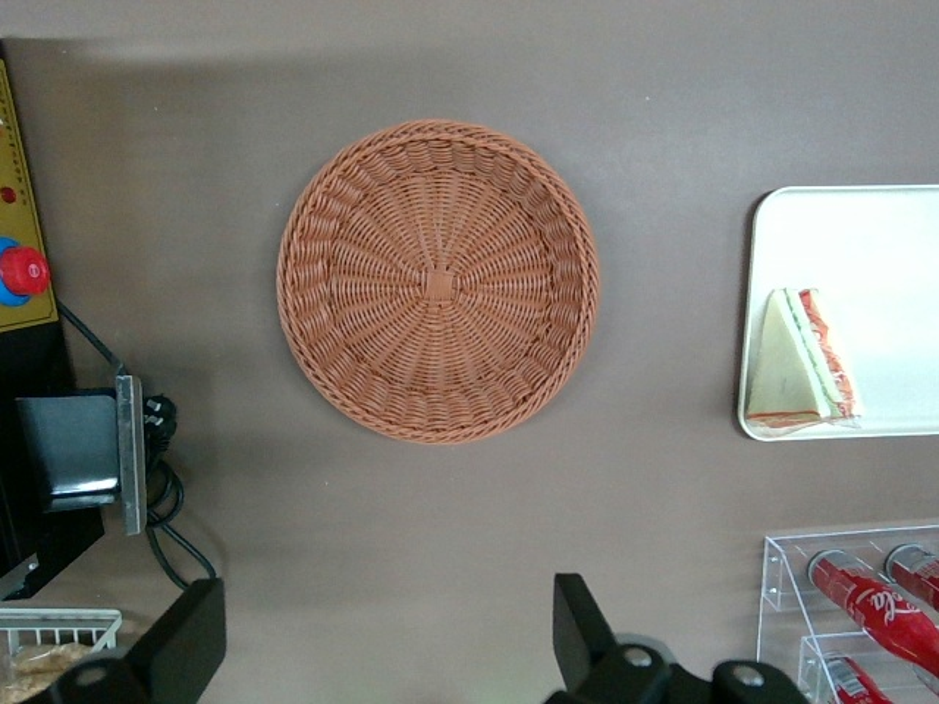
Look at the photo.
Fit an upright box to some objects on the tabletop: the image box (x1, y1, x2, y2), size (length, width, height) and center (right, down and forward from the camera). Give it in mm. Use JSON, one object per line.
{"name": "round wicker basket", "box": [277, 120, 599, 443], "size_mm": [286, 283, 55], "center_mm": [-24, -63, 550]}

